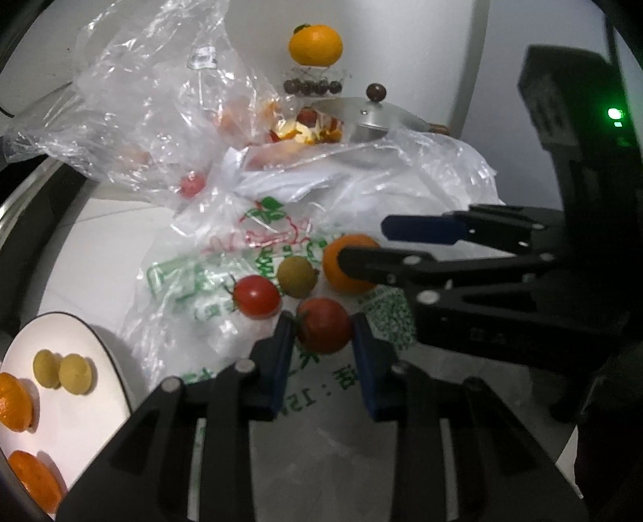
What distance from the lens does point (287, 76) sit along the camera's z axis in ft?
1.15

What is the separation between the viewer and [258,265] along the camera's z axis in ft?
0.57

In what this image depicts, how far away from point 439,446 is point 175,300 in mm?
158

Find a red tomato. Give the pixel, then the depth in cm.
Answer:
[325, 325], 10.7 cm

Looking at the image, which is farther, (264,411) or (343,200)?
(343,200)

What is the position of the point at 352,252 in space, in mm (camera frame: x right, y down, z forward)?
(17, -5, 133)

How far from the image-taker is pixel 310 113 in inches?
13.55

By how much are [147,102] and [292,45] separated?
300 millimetres

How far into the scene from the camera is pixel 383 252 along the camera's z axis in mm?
121

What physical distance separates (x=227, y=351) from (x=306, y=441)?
0.07 m

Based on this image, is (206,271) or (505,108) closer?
(206,271)

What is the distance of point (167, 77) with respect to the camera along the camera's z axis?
0.510 feet

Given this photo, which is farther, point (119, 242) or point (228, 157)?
point (119, 242)

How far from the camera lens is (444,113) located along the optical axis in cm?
65.2

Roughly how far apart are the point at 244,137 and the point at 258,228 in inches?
5.13

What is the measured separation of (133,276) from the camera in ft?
0.53

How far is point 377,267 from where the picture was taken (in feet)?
0.40

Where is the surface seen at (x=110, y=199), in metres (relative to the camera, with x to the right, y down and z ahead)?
(-0.274, -0.079, 0.228)
